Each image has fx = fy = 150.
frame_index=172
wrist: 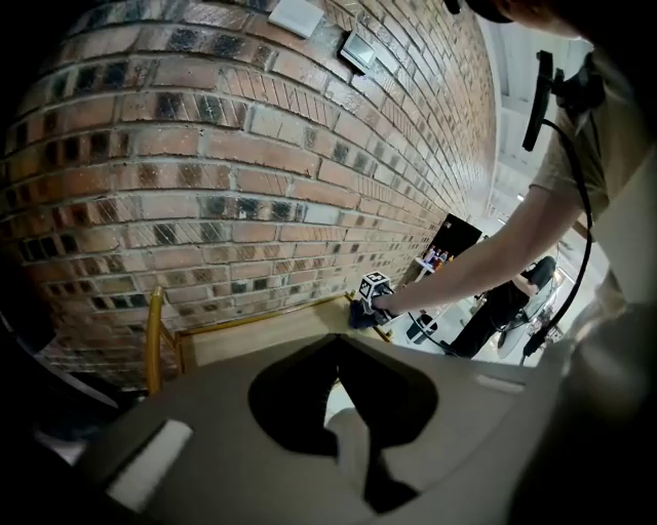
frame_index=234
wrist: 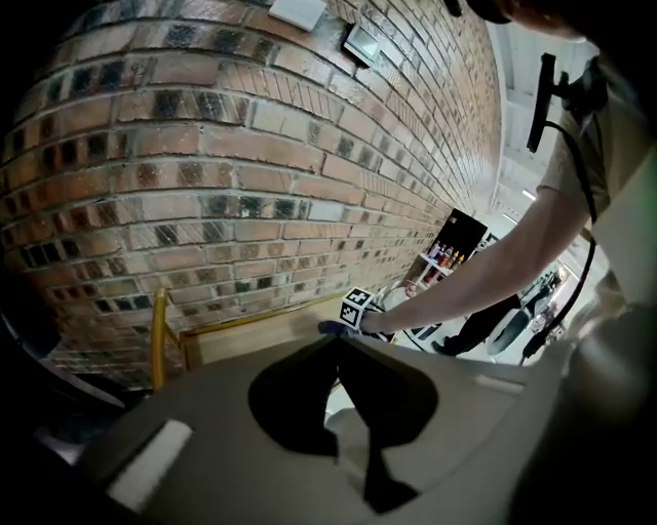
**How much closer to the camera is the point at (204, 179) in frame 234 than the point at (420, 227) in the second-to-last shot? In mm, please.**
690mm.

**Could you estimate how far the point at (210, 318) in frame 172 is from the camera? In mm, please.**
403mm.

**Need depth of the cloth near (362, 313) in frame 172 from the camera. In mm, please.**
524mm.

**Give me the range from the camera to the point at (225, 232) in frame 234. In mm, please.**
293mm.

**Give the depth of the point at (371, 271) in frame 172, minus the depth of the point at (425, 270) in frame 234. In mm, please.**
-323mm.

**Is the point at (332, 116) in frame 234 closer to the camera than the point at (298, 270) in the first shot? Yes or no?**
Yes.

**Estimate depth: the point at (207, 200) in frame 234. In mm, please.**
236mm.

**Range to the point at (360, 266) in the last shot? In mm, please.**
727mm.

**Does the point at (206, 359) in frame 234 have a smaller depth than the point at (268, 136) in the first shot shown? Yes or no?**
No.

